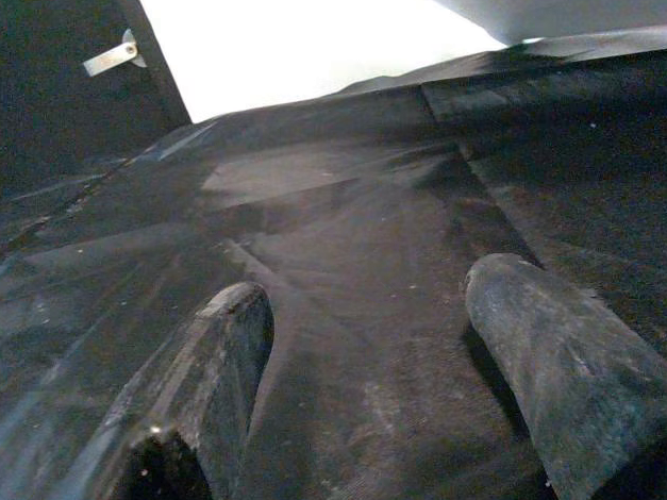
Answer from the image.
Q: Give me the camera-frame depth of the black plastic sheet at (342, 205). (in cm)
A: ~23.2 centimetres
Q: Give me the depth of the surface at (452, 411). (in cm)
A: ~11.0 centimetres
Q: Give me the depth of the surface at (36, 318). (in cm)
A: ~21.3 centimetres
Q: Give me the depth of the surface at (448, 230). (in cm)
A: ~18.6 centimetres
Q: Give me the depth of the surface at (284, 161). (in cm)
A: ~32.7 centimetres
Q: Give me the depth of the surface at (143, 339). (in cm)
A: ~17.4 centimetres
